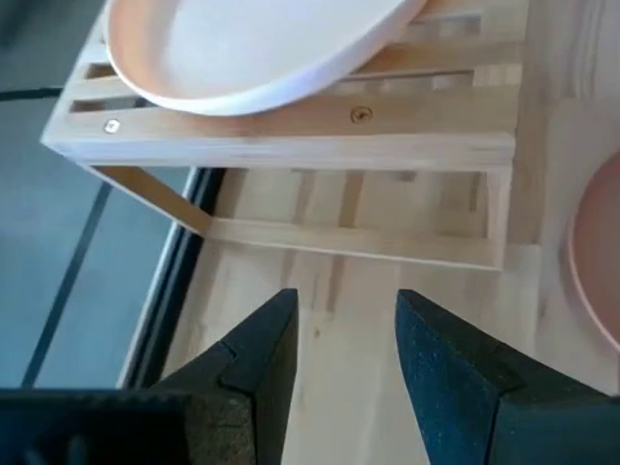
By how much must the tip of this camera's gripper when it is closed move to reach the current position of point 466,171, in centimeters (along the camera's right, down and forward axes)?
(5.1, -4.4, 5.5)

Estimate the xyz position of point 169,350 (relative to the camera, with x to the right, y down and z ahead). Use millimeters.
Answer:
(-120, 101, 358)

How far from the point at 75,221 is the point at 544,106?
6.218 ft

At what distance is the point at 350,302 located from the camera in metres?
0.315

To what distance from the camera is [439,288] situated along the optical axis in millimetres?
294

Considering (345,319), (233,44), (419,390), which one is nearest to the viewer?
(419,390)

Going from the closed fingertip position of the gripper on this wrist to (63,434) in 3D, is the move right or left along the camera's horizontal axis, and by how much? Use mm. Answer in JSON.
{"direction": "left", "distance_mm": 33}

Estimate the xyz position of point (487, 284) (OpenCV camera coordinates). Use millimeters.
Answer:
(121, 36, 282)

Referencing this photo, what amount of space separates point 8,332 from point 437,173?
196.5 cm

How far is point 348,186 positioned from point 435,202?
0.074 m

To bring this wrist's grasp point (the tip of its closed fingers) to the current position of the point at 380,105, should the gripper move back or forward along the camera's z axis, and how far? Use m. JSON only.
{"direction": "forward", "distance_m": 0.052}

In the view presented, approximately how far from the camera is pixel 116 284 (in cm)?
156.2

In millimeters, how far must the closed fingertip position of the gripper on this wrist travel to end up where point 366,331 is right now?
202

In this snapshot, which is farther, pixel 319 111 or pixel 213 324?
pixel 213 324

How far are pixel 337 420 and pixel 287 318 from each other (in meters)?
0.232

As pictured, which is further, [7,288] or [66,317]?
[7,288]

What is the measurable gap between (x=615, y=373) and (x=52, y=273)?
1947mm

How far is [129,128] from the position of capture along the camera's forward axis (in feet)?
0.715

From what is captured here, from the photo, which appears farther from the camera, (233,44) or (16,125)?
(16,125)

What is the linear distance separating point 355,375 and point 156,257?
1373mm

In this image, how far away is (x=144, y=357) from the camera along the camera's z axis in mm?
351

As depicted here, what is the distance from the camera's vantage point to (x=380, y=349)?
29.4 centimetres

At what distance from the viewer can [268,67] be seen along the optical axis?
0.635ft

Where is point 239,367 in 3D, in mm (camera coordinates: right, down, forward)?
(-11, 21, 64)

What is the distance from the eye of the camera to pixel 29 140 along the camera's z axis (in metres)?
2.188

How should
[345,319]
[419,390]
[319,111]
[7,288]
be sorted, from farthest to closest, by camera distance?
1. [7,288]
2. [345,319]
3. [319,111]
4. [419,390]

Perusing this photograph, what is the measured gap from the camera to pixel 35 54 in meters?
2.521
